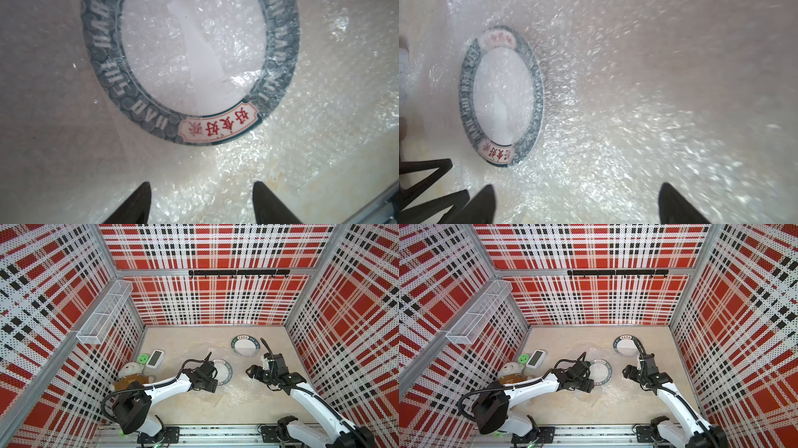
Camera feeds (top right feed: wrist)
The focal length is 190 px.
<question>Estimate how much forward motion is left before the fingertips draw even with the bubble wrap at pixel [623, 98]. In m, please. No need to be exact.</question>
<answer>0.12 m</answer>
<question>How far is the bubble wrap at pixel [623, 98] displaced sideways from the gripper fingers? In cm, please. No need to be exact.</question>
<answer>right by 5 cm</answer>
